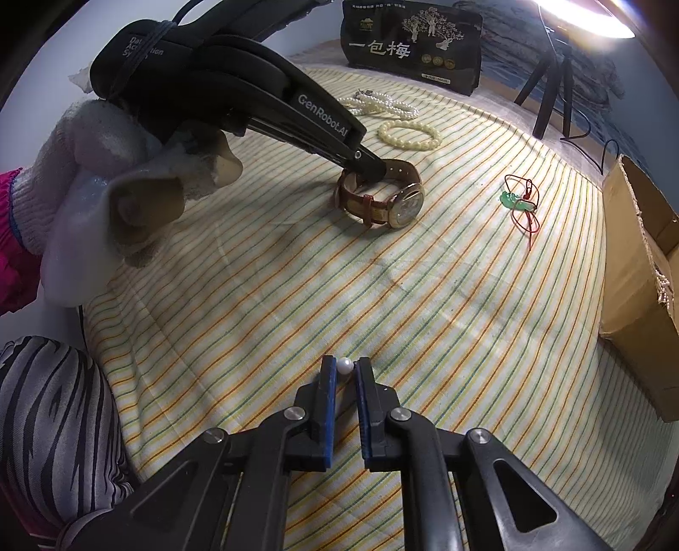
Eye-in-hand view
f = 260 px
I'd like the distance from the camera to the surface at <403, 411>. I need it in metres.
0.077 metres
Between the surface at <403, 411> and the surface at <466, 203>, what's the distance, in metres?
0.157 metres
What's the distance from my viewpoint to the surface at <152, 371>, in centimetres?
13.4 centimetres
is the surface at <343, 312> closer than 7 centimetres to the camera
No
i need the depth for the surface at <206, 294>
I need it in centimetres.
15.3 centimetres
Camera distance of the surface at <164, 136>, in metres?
0.075 metres
